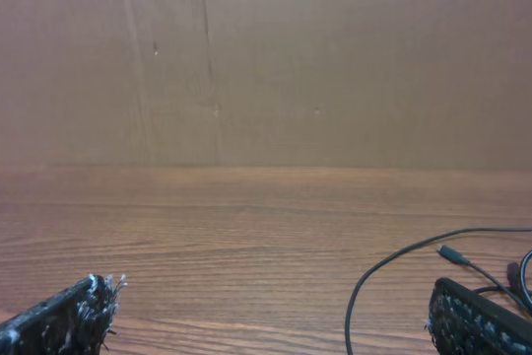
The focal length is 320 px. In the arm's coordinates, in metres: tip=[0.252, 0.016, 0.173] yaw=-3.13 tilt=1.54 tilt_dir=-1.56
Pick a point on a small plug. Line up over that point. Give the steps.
Small plug: pixel (448, 252)
Spot straight below the gripper: below the picture
Error right in the picture ≈ 0.200 m
Error up in the picture ≈ 0.234 m
Picture right, in the arm's axes = (cos(yaw), sin(yaw)) = (cos(-3.13), sin(-3.13)) = (-1.000, -0.012)
Picture up, in the arm's axes = (-sin(yaw), cos(yaw)) = (0.012, -1.000)
Move = error right · picture right + error up · picture up = 0.200 · (-1.000, -0.012) + 0.234 · (0.012, -1.000) = (-0.197, -0.236) m
Goal = tip + move = (0.252, 0.016) + (-0.197, -0.236) = (0.055, -0.220) m
Length of the move = √((-0.197)² + (-0.236)²) = 0.307 m
Lined up already (within 0.02 m)? 0.307 ≥ 0.02, so no
